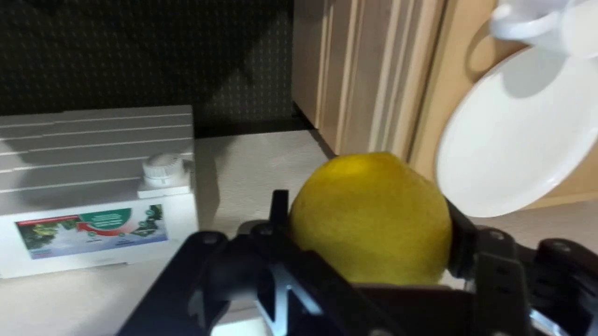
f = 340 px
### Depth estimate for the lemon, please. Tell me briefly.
It's about 12.4 cm away.

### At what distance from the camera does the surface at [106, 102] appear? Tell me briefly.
Around 103.5 cm.

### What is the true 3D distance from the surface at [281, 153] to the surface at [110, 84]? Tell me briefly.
Best guess: 55.4 cm.

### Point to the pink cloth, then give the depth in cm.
I don't see any pink cloth in this image.

